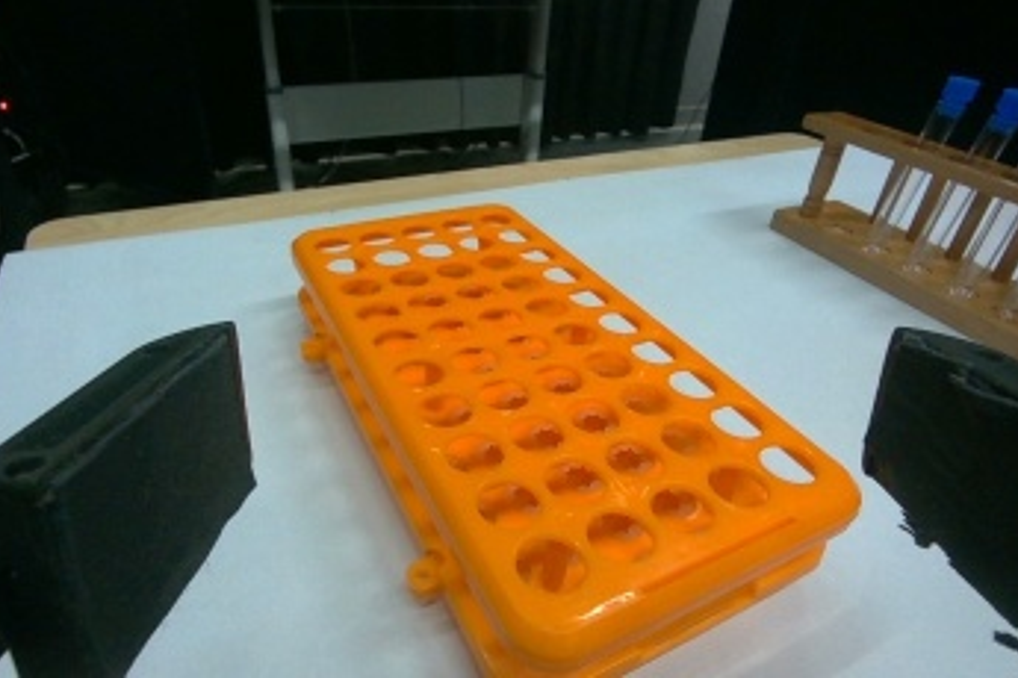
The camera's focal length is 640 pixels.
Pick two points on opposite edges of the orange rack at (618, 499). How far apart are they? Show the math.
Physical size ≈ 21.3 cm
Edges: (304, 282), (723, 617)
Size in the image = √((723 − 304)² + (617 − 282)²) = 536 px
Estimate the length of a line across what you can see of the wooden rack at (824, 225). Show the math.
Physical size ≈ 8.9 cm
Edges: (936, 316), (1009, 168)
Size in the image = √((1009 − 936)² + (316 − 168)²) = 165 px
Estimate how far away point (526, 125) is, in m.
1.956
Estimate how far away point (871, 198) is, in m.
0.548
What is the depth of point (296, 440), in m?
0.268
